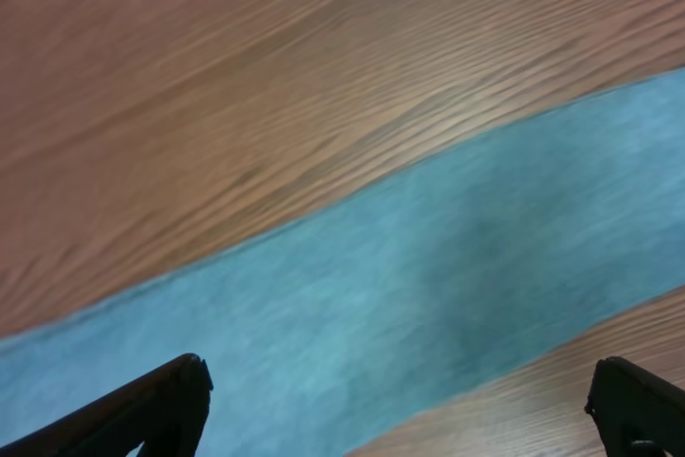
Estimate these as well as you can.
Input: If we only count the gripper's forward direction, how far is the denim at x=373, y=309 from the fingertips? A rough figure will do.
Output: 20 centimetres.
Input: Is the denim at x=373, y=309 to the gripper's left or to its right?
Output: Left.
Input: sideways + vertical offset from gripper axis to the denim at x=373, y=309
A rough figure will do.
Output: Left 2 centimetres / down 12 centimetres.
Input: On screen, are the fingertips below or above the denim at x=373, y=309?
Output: Below.
